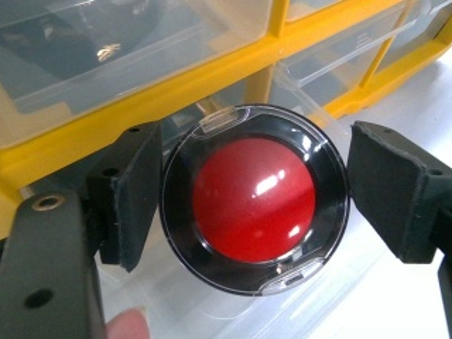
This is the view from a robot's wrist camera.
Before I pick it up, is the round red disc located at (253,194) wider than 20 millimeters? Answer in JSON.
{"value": true}

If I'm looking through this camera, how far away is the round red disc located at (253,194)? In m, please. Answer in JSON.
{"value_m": 0.088}

